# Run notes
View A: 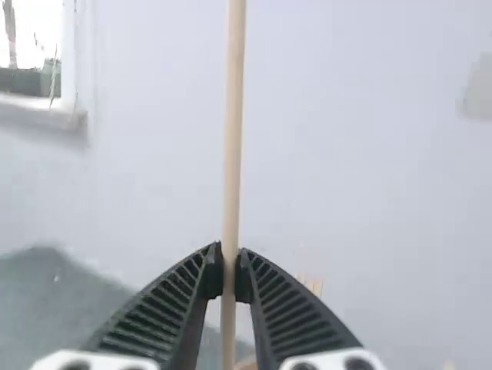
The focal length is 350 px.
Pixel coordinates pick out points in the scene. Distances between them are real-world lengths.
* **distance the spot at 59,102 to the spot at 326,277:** 20.5 inches
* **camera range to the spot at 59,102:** 23.4 inches
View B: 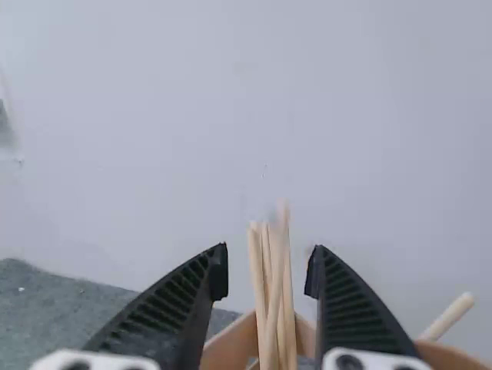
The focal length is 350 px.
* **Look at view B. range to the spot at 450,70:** 11.7 inches
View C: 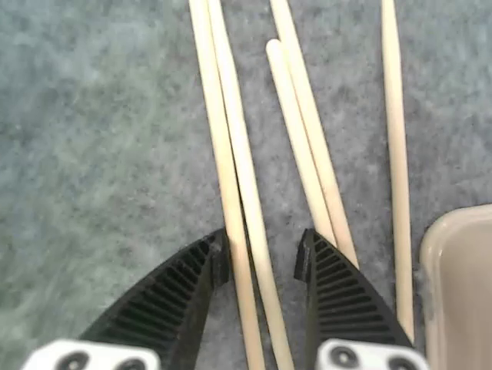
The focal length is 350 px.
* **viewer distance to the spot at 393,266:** 5.7 inches
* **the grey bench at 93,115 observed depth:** 4.8 inches
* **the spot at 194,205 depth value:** 5.1 inches
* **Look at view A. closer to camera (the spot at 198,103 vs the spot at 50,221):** the spot at 198,103
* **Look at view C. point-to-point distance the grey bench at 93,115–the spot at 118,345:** 3.1 inches
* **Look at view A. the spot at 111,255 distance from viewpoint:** 25.1 inches
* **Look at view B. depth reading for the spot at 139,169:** 17.6 inches
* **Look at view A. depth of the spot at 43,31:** 22.9 inches
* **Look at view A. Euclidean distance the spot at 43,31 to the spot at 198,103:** 13.0 inches
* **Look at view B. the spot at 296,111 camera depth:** 13.9 inches
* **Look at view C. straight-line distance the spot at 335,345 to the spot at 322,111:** 3.5 inches
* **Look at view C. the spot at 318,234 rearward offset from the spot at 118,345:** 1.8 inches
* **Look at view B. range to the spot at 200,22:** 13.9 inches
